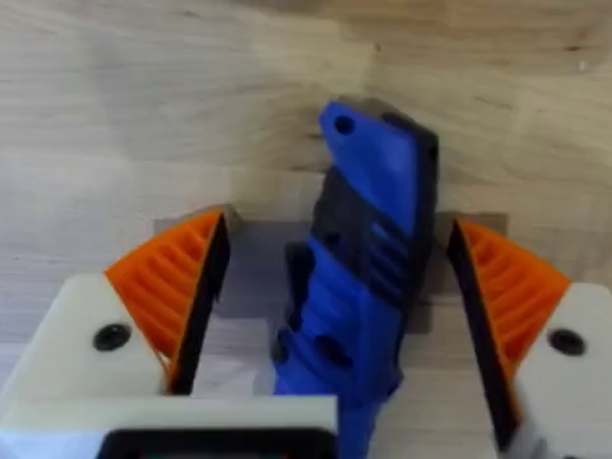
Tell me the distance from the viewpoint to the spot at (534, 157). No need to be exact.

about 20 cm

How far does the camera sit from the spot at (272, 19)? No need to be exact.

about 18 cm

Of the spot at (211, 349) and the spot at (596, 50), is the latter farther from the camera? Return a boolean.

false

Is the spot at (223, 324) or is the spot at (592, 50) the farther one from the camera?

the spot at (223, 324)

